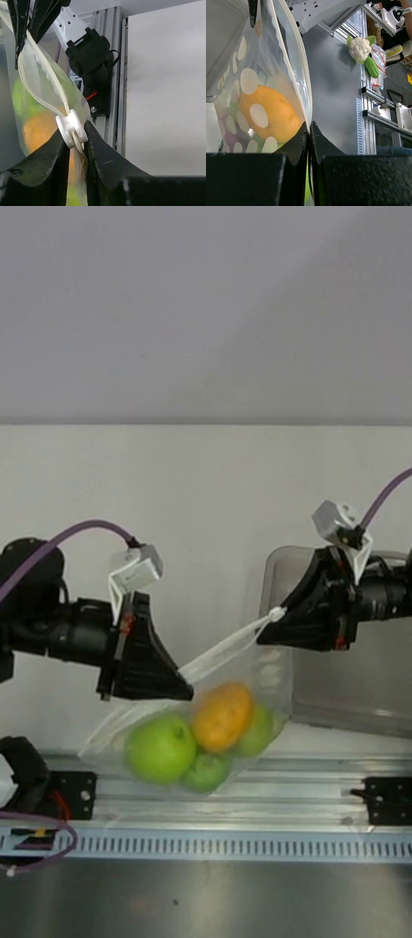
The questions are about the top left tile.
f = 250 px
The distance between the lens and point (x=163, y=201) is 4 cm.
In this image, the depth of point (x=170, y=110) is roughly 53 cm.
The distance between the camera and point (x=164, y=59) comes out to 62 cm.
